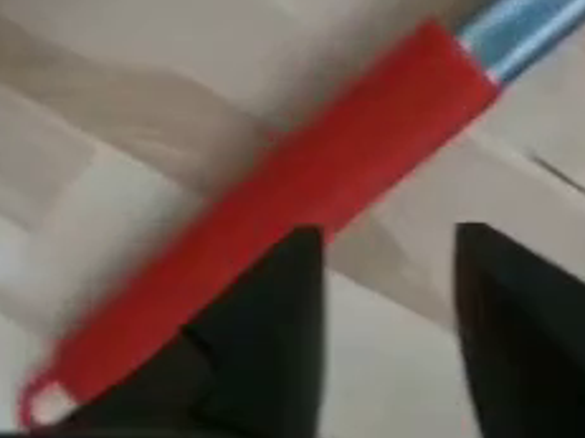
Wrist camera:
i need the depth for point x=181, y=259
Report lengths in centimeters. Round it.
I'd estimate 18cm.
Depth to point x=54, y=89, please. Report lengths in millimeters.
It's 163mm away.
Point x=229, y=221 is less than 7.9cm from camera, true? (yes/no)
no
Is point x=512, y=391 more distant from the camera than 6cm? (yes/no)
yes
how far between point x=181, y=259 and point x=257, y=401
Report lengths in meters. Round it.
approx 0.12m
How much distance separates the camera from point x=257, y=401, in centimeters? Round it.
7cm from the camera.
